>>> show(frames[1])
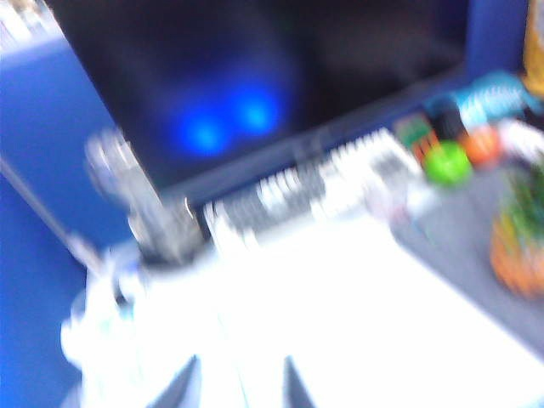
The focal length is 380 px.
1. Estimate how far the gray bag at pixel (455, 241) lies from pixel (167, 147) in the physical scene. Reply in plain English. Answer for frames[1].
The distance from pixel (167, 147) to the gray bag at pixel (455, 241) is 48.9 cm.
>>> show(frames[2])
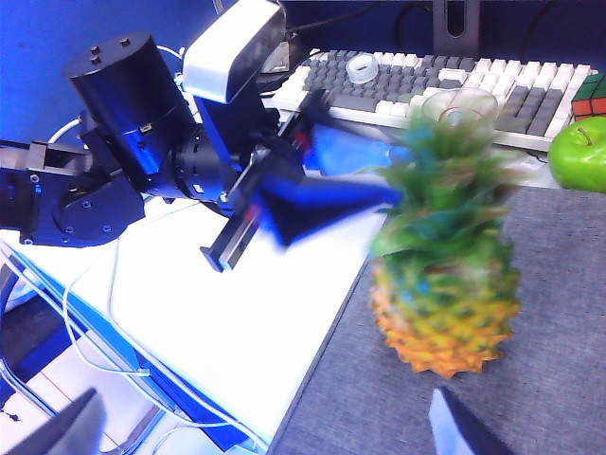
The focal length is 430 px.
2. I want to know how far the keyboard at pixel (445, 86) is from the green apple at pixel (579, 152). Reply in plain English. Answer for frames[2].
The distance of the keyboard at pixel (445, 86) from the green apple at pixel (579, 152) is about 21.9 cm.
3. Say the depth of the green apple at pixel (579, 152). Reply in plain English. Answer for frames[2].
The estimated depth of the green apple at pixel (579, 152) from the camera is 42.8 cm.
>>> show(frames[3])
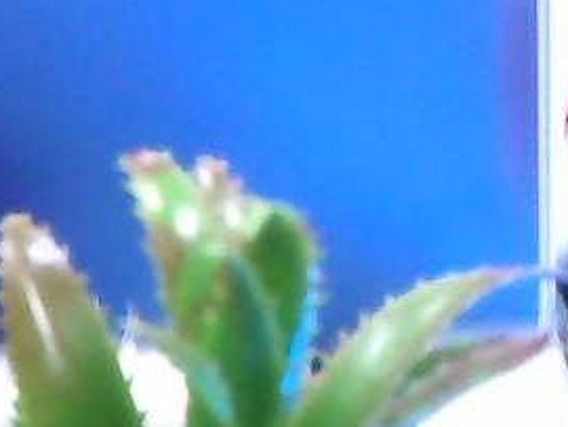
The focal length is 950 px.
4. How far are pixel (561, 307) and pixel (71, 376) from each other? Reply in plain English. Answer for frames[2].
In the real scene, pixel (561, 307) and pixel (71, 376) are separated by 137.9 cm, point to point.
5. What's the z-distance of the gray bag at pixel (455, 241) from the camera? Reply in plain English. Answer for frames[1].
The depth of the gray bag at pixel (455, 241) is 63.9 cm.
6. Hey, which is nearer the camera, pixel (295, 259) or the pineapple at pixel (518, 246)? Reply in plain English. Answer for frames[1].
From the camera's viewpoint, the closer of pixel (295, 259) and the pineapple at pixel (518, 246) is the pineapple at pixel (518, 246).
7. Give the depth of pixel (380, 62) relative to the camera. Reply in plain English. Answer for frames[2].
Along the camera's viewing axis, pixel (380, 62) is 66.9 cm out.
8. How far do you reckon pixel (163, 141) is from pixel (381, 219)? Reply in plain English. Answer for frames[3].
Pixel (163, 141) and pixel (381, 219) are 16.4 cm apart.
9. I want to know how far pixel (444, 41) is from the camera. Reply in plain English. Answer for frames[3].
The image puts pixel (444, 41) at a depth of 65.1 cm.
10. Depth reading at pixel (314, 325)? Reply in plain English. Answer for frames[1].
The z-distance from the camera to pixel (314, 325) is 60.4 cm.
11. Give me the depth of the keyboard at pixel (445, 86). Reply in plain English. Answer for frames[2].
From where the picture was taken, the keyboard at pixel (445, 86) is about 59.4 cm away.
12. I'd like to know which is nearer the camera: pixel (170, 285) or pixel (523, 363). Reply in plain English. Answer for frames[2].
Of the two, pixel (170, 285) and pixel (523, 363), the one nearest the camera is pixel (523, 363).
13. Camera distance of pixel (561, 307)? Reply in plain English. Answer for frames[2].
In camera coordinates, pixel (561, 307) has a depth of 35.8 cm.
